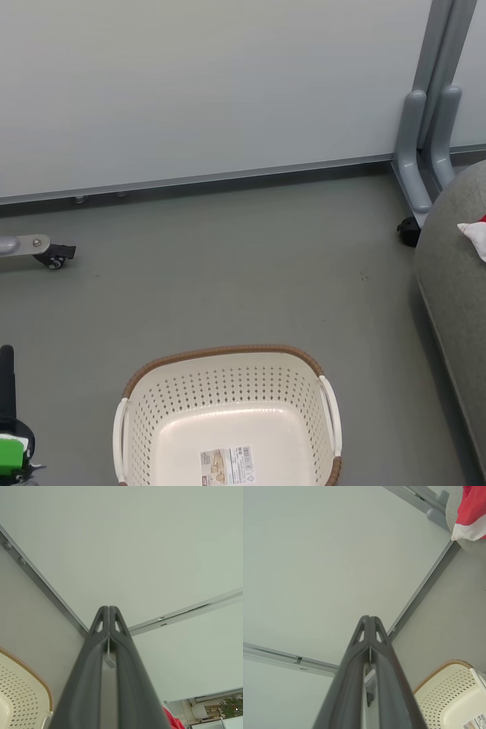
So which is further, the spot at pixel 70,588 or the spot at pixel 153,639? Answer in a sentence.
Of the spot at pixel 70,588 and the spot at pixel 153,639, the one sitting further away is the spot at pixel 153,639.

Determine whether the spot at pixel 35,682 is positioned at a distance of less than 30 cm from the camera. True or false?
False

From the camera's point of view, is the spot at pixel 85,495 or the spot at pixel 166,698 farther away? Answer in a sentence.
Comparing how far the spot at pixel 166,698 and the spot at pixel 85,495 are from the camera, the farther is the spot at pixel 166,698.

